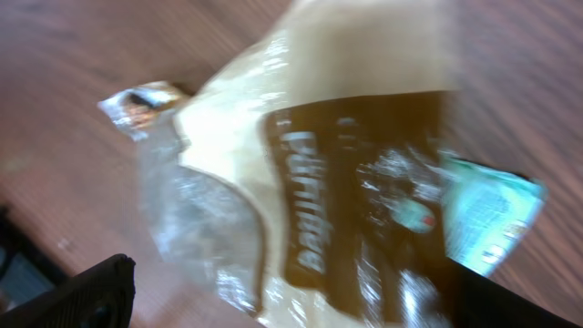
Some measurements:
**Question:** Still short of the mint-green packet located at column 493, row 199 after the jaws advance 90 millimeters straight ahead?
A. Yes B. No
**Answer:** B. No

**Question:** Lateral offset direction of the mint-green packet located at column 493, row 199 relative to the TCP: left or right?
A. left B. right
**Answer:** B. right

